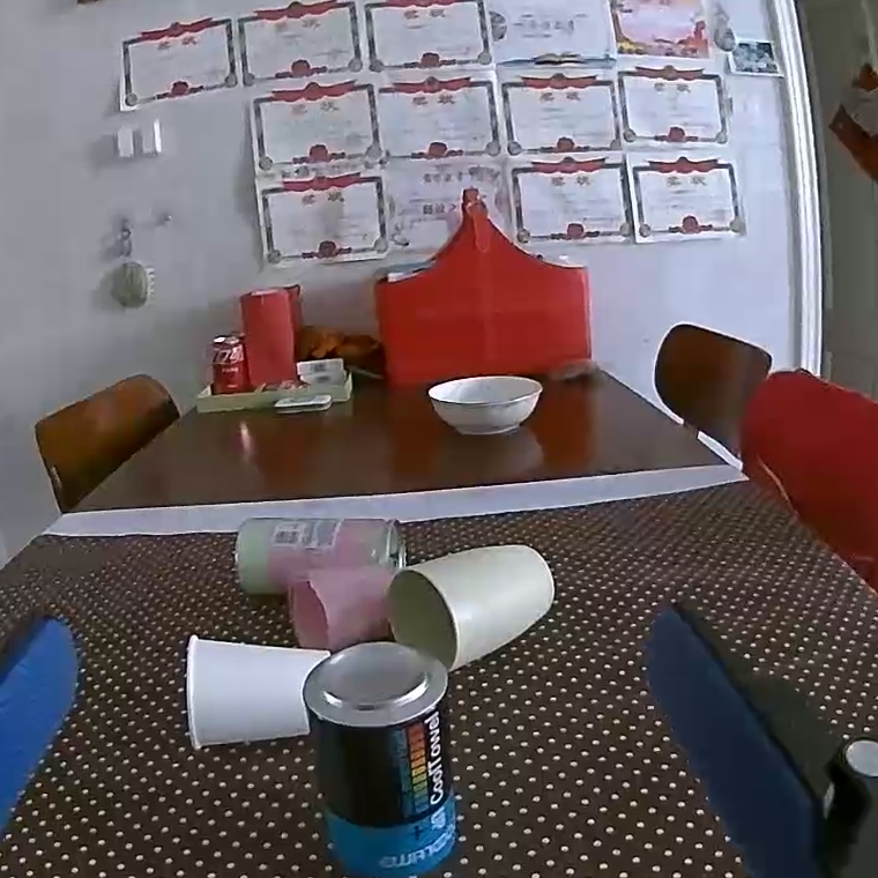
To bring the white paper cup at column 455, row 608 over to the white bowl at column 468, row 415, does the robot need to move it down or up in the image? Up.
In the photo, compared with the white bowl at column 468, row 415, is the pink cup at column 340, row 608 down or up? Down.
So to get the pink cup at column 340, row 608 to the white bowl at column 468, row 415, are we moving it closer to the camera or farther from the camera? Farther.
